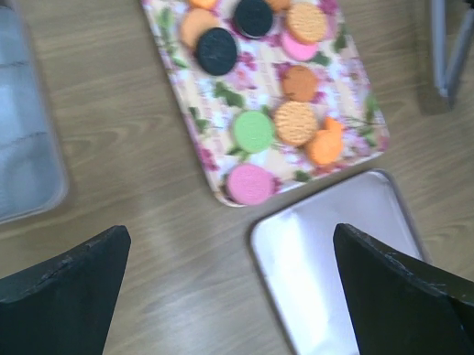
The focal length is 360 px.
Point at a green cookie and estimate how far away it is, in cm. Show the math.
Pixel: (252, 126)
Edges: (253, 111), (253, 153)
Span in pixels = 153 - 111 = 42 px
Actual span ~ 4.4 cm
Depth = focal length * actual span / span in pixels = 360 * 4.4 / 42 = 37.7 cm
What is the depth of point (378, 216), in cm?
40.6
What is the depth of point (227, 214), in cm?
36.1
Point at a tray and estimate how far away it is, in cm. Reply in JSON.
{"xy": [209, 101], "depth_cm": 36.6}
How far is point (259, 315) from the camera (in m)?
0.356
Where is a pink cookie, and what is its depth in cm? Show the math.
Pixel: (250, 183)
Edges: (226, 184), (273, 184)
Span in pixels = 273 - 226 = 47 px
Actual span ~ 4.7 cm
Depth = focal length * actual span / span in pixels = 360 * 4.7 / 47 = 36.0 cm
